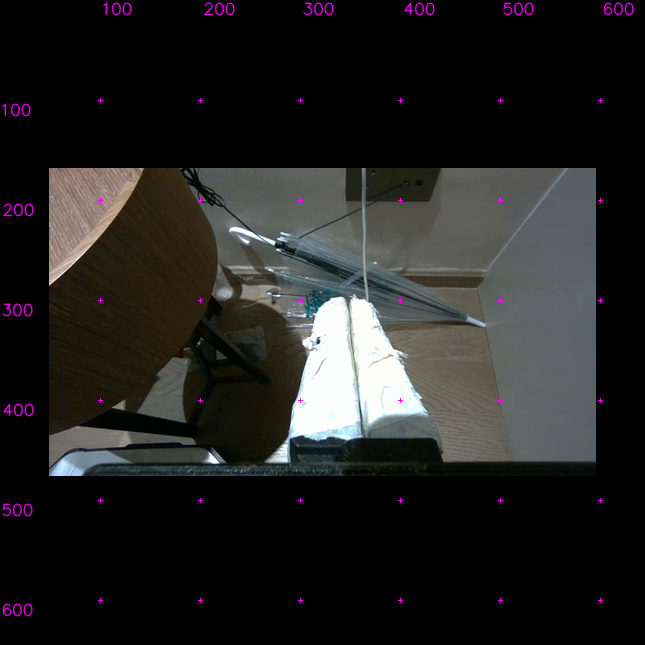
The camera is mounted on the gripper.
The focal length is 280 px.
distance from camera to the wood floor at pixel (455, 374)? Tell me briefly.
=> Roughly 737 millimetres from the viewpoint.
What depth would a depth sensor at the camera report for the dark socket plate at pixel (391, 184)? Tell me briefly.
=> 534 millimetres or so.
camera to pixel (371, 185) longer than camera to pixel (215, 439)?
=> No
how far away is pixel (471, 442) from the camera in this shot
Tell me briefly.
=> 671 millimetres, roughly.
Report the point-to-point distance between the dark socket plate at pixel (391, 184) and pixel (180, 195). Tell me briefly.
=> About 401 millimetres.
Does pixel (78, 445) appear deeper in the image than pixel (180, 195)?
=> Yes
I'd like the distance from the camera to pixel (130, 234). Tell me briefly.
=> Maybe 223 millimetres.
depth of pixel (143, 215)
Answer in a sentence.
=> That's 233 millimetres.
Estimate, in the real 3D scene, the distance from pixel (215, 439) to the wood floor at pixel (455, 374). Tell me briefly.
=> 659 millimetres or so.
